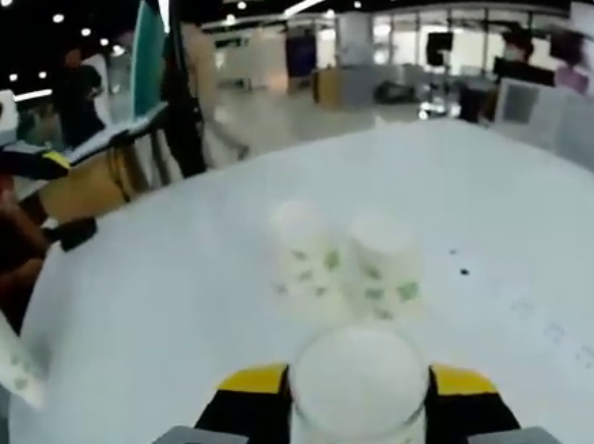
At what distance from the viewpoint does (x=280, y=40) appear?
5089 millimetres

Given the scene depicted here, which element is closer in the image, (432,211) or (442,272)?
(442,272)

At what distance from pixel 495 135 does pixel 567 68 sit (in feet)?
6.96

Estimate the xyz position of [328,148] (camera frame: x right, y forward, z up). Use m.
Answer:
(0.065, 0.624, 0.163)

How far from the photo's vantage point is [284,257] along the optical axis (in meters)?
0.23

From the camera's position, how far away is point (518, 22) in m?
3.04

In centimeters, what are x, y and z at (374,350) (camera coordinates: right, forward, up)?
(2.7, 9.7, -4.8)

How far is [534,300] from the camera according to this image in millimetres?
198

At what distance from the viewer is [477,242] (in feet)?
0.94

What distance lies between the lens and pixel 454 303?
0.22 metres

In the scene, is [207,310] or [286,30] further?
[286,30]

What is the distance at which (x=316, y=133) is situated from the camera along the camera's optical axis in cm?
375.0

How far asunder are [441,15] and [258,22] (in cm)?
360.4

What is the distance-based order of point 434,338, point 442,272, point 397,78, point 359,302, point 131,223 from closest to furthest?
point 434,338, point 359,302, point 442,272, point 131,223, point 397,78

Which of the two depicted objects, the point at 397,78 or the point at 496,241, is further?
the point at 397,78

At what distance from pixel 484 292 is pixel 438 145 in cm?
46.1

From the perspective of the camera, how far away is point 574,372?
0.408 ft

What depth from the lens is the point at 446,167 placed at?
0.48 metres

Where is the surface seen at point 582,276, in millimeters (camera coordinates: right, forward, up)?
(317, 202, -58)

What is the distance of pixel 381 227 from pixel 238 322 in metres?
0.15

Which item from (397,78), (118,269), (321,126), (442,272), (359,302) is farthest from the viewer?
(397,78)

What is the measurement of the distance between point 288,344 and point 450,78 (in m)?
5.66

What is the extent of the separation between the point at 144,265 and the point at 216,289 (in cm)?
13.4
